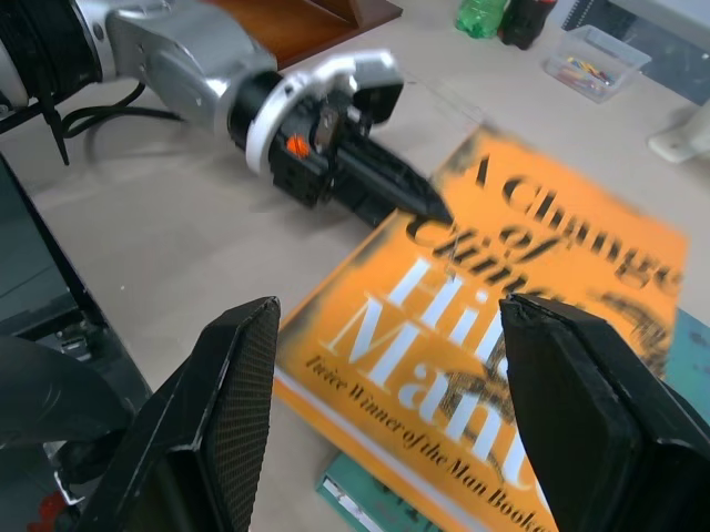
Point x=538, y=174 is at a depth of 28.7 cm.
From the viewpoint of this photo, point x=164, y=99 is 26.9 cm away.
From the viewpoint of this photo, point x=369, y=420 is 17.9 cm away.
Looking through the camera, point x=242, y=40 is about 25.5 cm away.
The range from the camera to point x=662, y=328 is 22.7 cm.
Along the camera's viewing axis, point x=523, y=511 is 16.6 cm out.
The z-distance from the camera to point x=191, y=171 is 32.8 cm.
